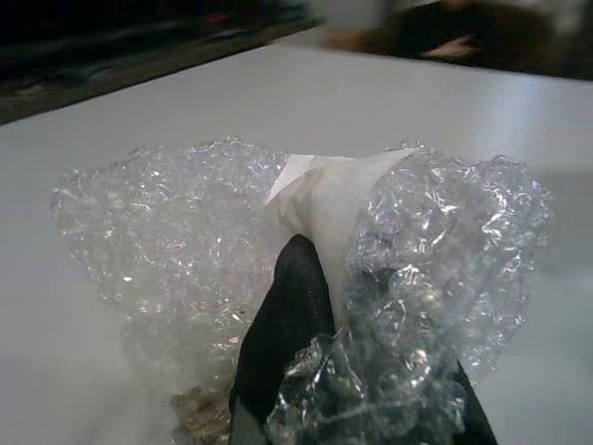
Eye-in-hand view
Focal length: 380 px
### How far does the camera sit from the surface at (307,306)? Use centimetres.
6.8 cm

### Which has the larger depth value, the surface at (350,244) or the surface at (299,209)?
The surface at (299,209)

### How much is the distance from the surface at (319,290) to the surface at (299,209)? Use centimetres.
3.1 cm

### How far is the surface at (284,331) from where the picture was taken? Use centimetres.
6.7 cm

